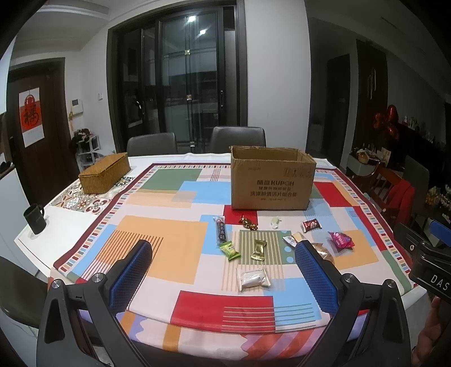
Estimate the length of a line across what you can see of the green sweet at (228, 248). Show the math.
Actual size ≈ 4.6 cm
Edge pixels: (224, 242), (236, 259)
Apparent size = √((236 − 224)² + (259 − 242)²) = 21 px
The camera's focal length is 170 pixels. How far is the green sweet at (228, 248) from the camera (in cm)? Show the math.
Distance from the camera = focal length × actual size ÷ apparent size = 170 × 4.6 ÷ 21 = 37.2 cm
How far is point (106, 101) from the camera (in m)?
1.512
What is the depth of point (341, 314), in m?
0.044
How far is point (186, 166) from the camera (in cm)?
80.9
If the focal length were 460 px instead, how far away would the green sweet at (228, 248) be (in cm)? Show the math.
Distance from the camera = focal length × actual size ÷ apparent size = 460 × 4.6 ÷ 21 = 100.8 cm
